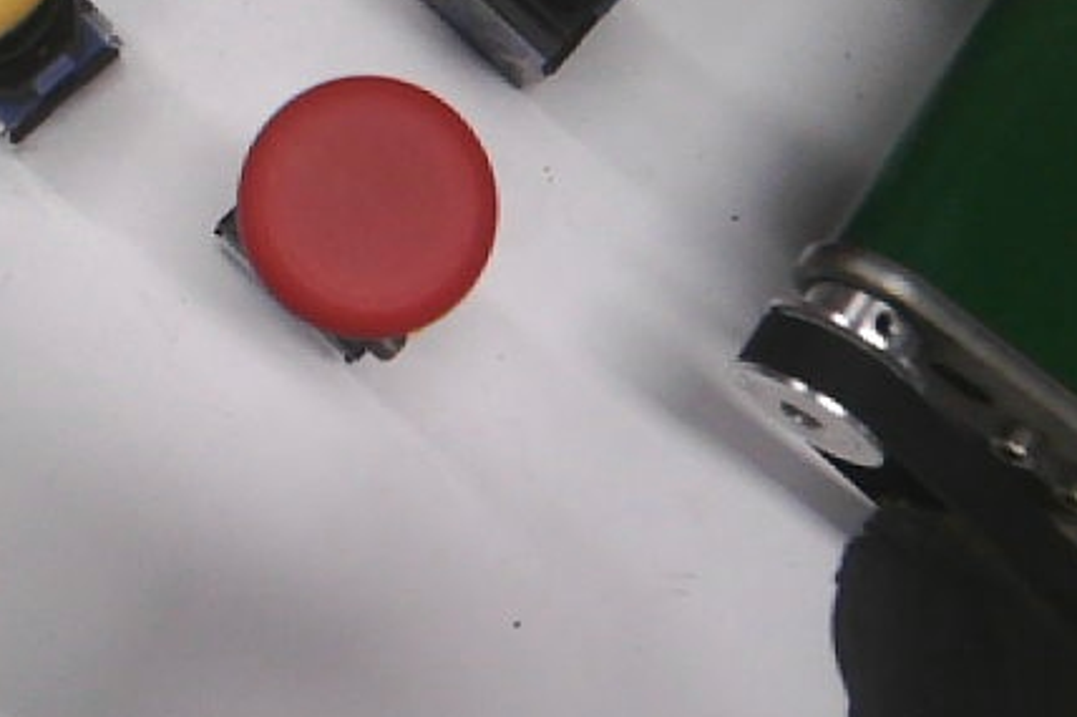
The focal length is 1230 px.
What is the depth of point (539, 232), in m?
0.26
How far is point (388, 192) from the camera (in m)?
0.18
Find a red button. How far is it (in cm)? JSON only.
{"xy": [368, 202], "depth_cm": 17.7}
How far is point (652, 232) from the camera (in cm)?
26.0
